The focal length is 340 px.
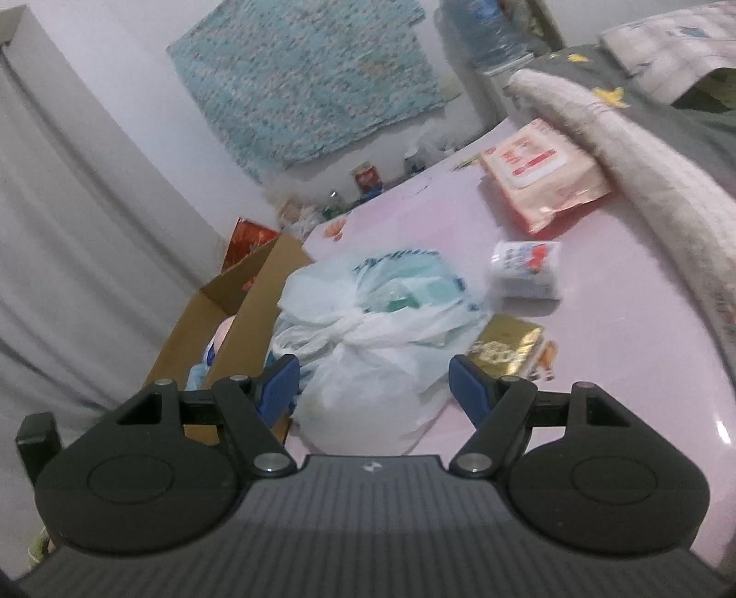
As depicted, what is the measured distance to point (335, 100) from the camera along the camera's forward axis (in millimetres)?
1671

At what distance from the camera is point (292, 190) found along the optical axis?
2.036 m

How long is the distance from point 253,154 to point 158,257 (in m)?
0.826

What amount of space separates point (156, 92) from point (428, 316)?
198.3cm

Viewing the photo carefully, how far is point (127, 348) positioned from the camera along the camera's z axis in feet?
3.983

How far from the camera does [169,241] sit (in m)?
1.597

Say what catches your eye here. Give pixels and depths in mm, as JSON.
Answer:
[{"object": "knotted white plastic bag", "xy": [368, 341], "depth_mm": 292}, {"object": "pink bed", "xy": [620, 331], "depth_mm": 220}]

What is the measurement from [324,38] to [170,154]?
0.988 meters

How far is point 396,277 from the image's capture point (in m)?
0.338

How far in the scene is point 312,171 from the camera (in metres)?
1.957

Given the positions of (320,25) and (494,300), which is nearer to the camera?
(494,300)

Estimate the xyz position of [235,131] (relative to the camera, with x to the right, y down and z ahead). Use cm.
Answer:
(-79.6, -88.2, 177.7)

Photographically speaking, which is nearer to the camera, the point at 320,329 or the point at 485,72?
the point at 320,329

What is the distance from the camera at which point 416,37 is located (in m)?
1.422

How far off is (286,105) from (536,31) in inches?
54.37

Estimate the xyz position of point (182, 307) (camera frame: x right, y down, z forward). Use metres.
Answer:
(-0.961, 0.138, 1.571)

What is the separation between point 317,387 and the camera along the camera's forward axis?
0.289m

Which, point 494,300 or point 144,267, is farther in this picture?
point 144,267
